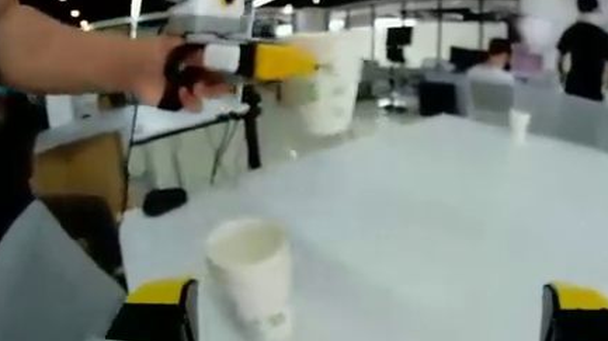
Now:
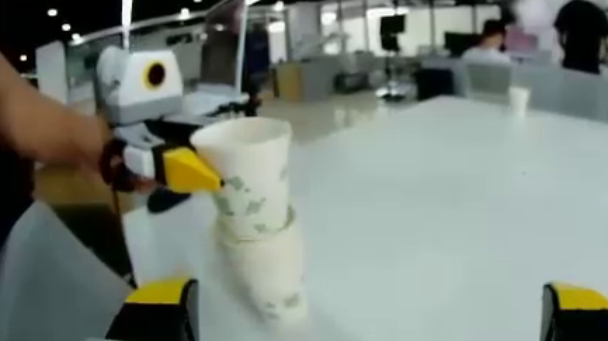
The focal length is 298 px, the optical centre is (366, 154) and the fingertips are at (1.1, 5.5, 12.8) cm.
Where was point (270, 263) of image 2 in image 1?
[258, 284]
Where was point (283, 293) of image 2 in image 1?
[269, 311]
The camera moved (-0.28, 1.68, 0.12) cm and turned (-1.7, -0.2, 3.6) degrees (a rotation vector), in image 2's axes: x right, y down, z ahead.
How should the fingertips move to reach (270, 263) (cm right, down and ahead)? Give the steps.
In image 1: (258, 284)
Lens distortion: too large to triangulate
Depth: about 20.8 cm
Right of the camera: about -7.3 cm
Down from the camera: about 8.3 cm
Offset = (right, down, depth) - fingertips = (-7.3, 8.3, 20.8) - (1.1, 5.5, 12.8) = (-8.4, 2.8, 8.0) cm
Between the fingers? no
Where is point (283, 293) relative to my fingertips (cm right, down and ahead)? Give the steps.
In image 1: (269, 311)
Lens distortion: too large to triangulate
Depth: about 22.5 cm
Right of the camera: about -7.0 cm
Down from the camera: about 11.8 cm
Offset = (right, down, depth) - fingertips = (-7.0, 11.8, 22.5) - (1.1, 5.5, 12.8) = (-8.1, 6.3, 9.7) cm
Between the fingers? no
